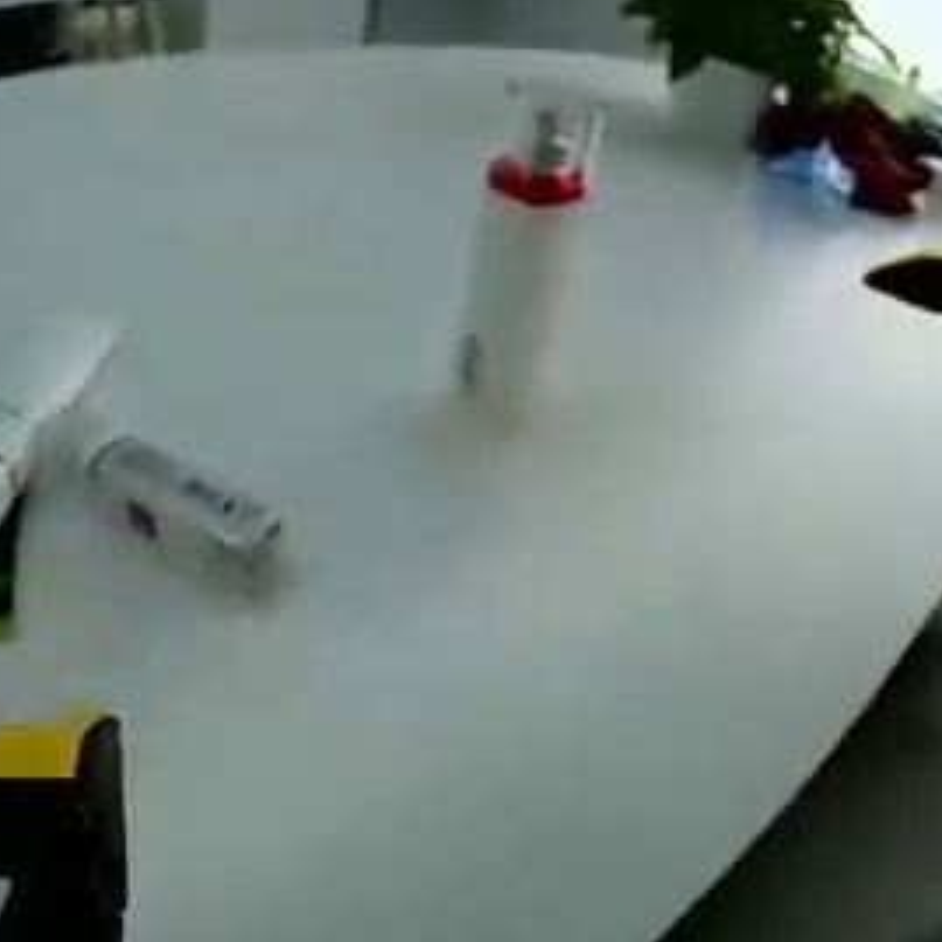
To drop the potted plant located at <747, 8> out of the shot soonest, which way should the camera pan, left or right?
Left
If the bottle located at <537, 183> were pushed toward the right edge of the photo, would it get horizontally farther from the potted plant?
No
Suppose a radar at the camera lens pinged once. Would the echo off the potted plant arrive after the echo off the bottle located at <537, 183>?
Yes
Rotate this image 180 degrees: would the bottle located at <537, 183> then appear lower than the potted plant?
No
